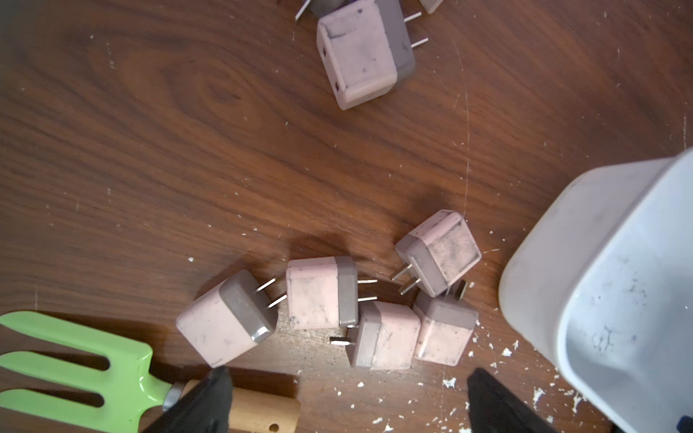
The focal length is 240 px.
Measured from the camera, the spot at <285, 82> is fifteen centimetres away.
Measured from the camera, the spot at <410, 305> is twenty centimetres away.
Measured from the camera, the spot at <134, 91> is fourteen centimetres away.
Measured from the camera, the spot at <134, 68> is fourteen centimetres away.
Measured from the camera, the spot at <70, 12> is thirteen centimetres away.
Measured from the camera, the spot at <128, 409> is sixteen centimetres away.
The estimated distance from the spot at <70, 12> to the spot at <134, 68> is three centimetres.
